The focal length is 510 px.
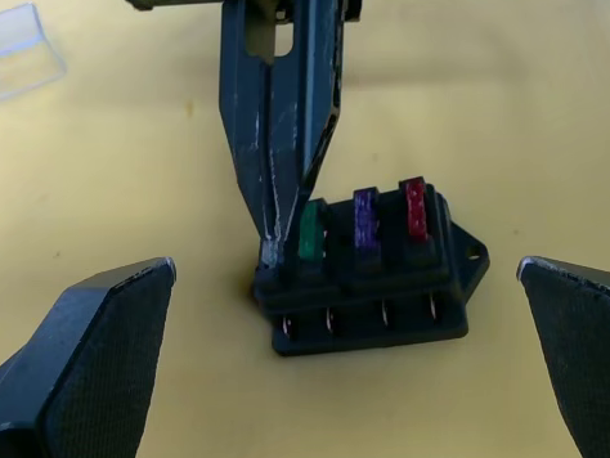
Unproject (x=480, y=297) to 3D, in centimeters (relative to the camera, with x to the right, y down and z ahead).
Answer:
(5.8, 2.3, 16.7)

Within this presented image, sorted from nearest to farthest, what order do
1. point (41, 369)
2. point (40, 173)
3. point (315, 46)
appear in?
point (41, 369) → point (315, 46) → point (40, 173)

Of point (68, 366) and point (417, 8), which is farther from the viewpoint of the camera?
point (417, 8)

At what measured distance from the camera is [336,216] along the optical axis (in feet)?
0.513

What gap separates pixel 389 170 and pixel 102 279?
13.7 centimetres

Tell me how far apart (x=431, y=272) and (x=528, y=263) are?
4.2cm

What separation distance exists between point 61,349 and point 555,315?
81mm

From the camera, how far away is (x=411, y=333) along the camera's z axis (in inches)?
6.03

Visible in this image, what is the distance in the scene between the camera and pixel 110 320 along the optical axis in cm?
7.2

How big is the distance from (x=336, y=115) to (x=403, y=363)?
0.080 m

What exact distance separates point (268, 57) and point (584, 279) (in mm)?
118

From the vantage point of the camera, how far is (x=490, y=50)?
0.227m

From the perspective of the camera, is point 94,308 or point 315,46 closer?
point 94,308

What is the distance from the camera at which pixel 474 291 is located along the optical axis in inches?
6.55

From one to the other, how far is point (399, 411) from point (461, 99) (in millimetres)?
131

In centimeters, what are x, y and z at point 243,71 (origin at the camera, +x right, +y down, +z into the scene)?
(-1.8, -4.7, 15.2)

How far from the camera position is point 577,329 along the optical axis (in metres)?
0.083

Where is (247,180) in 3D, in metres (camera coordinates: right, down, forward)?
(-0.017, -0.015, 0.153)

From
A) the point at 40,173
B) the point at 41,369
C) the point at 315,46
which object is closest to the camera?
the point at 41,369

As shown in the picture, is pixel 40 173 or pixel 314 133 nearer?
pixel 314 133

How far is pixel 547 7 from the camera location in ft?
0.788

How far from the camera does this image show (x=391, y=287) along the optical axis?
0.479ft

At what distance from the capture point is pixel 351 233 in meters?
0.151
